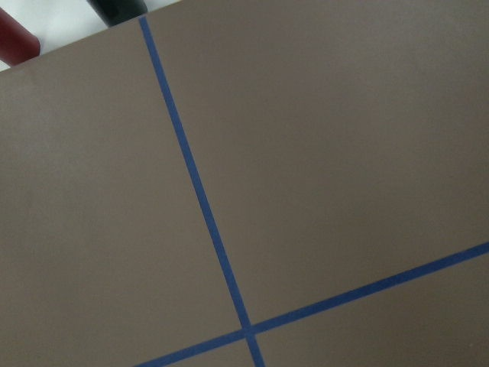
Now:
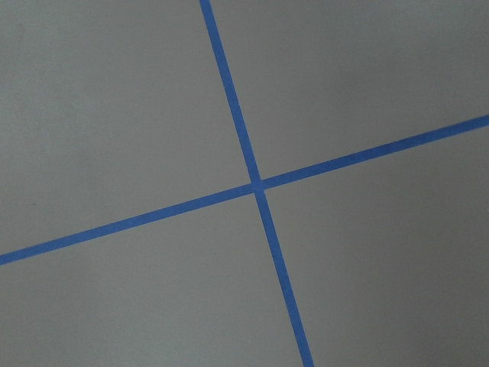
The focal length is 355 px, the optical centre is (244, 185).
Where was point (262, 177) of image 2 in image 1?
[252, 322]
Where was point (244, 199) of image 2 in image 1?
[236, 345]
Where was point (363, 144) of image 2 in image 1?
[343, 285]
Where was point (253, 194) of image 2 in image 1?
[244, 339]
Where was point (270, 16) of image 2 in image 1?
[249, 172]
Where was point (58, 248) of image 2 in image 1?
out of view
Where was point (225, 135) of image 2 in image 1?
[215, 283]
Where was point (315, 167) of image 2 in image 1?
[301, 310]
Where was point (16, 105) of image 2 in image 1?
[24, 264]
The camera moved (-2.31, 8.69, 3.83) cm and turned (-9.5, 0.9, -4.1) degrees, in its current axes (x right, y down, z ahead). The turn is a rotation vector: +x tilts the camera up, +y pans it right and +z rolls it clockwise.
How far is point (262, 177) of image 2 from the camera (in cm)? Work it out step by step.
In image 1: (252, 322)
Lens distortion: small
With the camera's turn undone = (252, 322) rotated by (9.5, -0.9, 4.1) degrees = (239, 258)
Shift in y = 258 − 177 = 81 px
Pixels from centre = 258 − 185 = 73 px
Depth = (focal length × move down − pixels from centre × move ahead) ÷ shift = (355 × 8.69 − 73 × 3.83) ÷ 81 = (3084.95 − 279.59) ÷ 81 = 2805.36 ÷ 81 = 34.6 cm
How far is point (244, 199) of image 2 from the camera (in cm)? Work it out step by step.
In image 1: (236, 345)
Lens distortion: small
With the camera's turn undone = (236, 345) rotated by (9.5, -0.9, 4.1) degrees = (222, 278)
Shift in y = 278 − 199 = 79 px
Pixels from centre = 278 − 185 = 93 px
Depth = (focal length × move down − pixels from centre × move ahead) ÷ shift = (355 × 8.69 − 93 × 3.83) ÷ 79 = (3084.95 − 356.19) ÷ 79 = 2728.76 ÷ 79 = 34.5 cm
